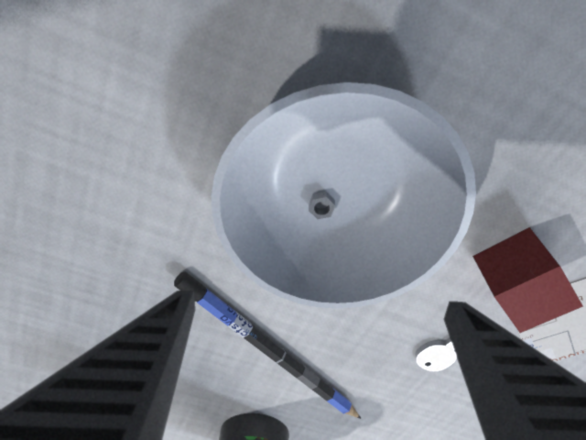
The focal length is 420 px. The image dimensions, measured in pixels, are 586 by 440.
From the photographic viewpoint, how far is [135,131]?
16.5 centimetres

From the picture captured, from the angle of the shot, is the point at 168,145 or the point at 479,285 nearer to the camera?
the point at 168,145

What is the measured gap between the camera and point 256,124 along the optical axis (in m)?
0.132

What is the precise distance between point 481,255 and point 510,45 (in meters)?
0.089

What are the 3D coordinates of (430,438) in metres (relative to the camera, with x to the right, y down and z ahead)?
(0.090, 0.142, 0.275)

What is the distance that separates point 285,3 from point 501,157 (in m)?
0.100

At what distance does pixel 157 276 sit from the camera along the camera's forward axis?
205 millimetres

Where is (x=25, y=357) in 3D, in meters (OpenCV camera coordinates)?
(-0.153, 0.079, 0.241)

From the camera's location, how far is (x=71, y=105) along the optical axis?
0.160 metres

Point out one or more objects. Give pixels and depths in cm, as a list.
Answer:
- nut [323, 211]: 17.5 cm
- key [436, 355]: 22.6 cm
- bowl [371, 181]: 16.9 cm
- pencil [263, 343]: 21.8 cm
- cube [526, 280]: 16.6 cm

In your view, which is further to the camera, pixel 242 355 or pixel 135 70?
pixel 242 355

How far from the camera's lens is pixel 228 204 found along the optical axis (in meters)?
0.155

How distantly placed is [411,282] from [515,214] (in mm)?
57

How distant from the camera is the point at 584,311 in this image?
209 millimetres

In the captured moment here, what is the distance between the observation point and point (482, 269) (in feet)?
0.606

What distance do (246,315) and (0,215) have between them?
12.2 cm

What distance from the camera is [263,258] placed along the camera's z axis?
17.1 cm

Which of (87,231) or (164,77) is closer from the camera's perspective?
(164,77)
